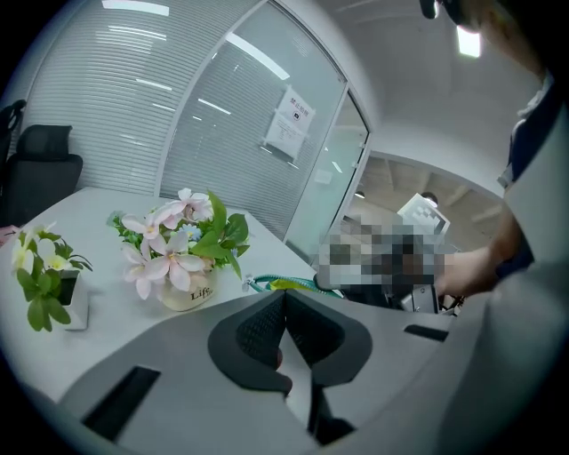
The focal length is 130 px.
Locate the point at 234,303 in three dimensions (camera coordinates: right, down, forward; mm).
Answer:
(-32, 52, 77)

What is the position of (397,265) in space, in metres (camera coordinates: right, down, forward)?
(0.134, 0.048, 0.125)

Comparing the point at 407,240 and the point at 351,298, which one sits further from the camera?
the point at 351,298

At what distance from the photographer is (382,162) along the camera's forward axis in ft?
9.383

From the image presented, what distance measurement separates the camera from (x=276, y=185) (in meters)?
1.051

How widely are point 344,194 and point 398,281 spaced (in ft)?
6.849

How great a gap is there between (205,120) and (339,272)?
893 millimetres

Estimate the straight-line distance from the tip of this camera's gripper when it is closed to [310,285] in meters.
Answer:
0.059

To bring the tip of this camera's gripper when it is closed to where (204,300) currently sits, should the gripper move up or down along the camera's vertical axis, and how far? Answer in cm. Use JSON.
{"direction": "down", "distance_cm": 9.5}

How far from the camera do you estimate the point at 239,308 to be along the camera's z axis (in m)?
0.070

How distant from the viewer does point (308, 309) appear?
77mm

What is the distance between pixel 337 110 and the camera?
3.462ft

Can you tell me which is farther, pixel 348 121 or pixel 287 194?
pixel 348 121

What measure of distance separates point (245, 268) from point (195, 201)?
246mm

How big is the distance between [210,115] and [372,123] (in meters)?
2.159

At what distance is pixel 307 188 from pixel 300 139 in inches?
18.39

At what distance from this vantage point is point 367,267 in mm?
132

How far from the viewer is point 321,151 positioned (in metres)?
1.174

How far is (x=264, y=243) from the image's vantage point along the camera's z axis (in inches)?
22.32

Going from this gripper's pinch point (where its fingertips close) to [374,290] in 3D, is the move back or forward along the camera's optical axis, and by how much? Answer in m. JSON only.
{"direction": "forward", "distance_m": 0.040}

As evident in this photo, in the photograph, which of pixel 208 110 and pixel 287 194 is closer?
pixel 208 110

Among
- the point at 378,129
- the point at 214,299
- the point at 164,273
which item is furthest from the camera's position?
the point at 378,129

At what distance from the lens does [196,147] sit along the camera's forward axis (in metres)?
0.604

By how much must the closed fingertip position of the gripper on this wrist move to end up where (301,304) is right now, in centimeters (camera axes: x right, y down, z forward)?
(0.5, 0.3, -2.5)

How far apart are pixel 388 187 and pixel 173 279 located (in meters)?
4.390

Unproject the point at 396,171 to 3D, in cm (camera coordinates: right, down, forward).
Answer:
(298.7, -140.9, 278.4)

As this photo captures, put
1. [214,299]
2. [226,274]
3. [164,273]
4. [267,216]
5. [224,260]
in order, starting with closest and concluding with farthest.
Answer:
[164,273] < [224,260] < [214,299] < [226,274] < [267,216]
